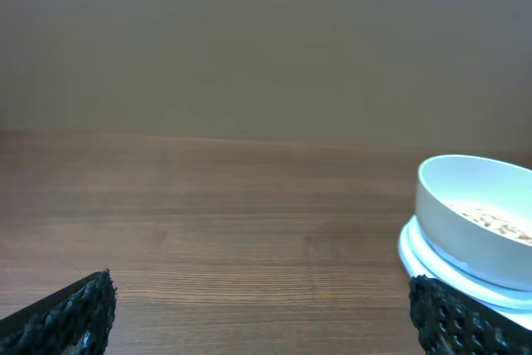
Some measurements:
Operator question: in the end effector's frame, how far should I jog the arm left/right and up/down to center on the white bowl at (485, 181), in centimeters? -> Right 25.2 centimeters; down 9.6 centimeters
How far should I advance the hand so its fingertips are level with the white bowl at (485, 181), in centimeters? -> 26.3 centimeters
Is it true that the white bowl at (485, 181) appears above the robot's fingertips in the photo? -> Yes
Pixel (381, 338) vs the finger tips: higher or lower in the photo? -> Lower
